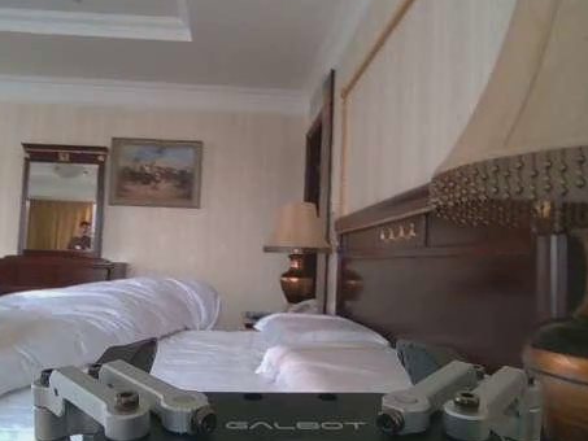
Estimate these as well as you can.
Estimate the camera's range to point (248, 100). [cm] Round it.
446
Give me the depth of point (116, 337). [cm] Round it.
168
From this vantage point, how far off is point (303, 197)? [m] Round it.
4.45
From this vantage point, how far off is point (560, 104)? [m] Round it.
0.45
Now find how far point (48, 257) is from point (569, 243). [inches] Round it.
146
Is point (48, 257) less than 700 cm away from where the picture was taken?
Yes.
